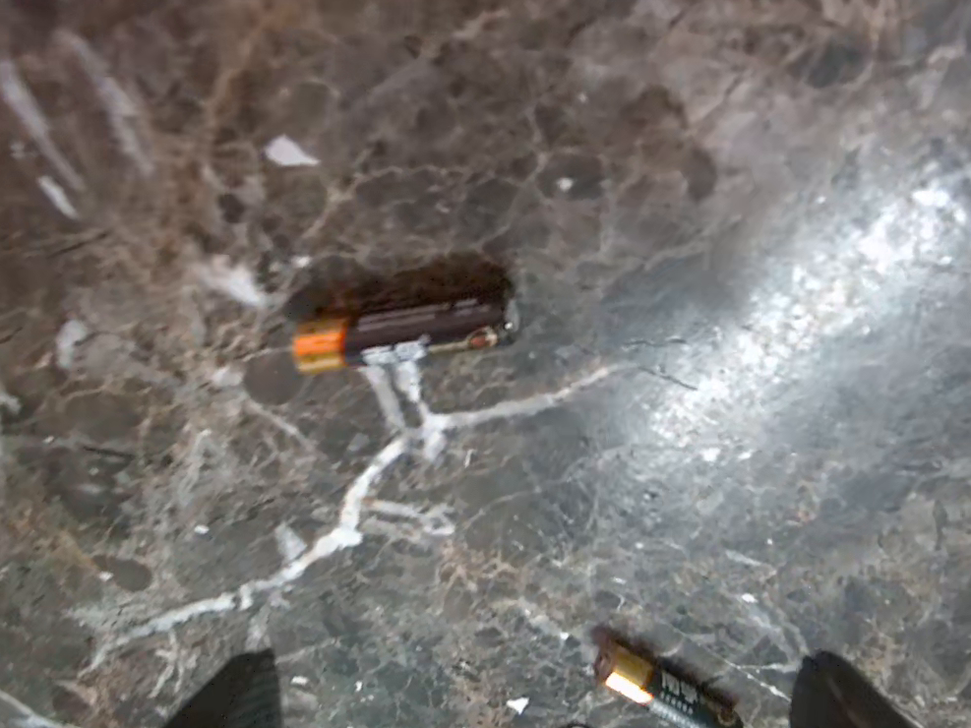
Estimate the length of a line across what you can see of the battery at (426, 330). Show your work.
True span ≈ 4.3 cm
Endpoints: (293, 350), (516, 317)
Span in pixels = √((516 - 293)² + (350 - 317)²) = 225 px
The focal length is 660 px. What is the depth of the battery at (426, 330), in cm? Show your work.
Distance = focal length · true span / span in pixels = 660 · 4.3 / 225 = 12.6 cm
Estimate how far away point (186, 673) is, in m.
0.218
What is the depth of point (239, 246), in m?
0.126
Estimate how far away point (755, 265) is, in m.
0.112
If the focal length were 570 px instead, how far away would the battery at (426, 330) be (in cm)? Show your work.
Distance = focal length · true span / span in pixels = 570 · 4.3 / 225 = 10.9 cm
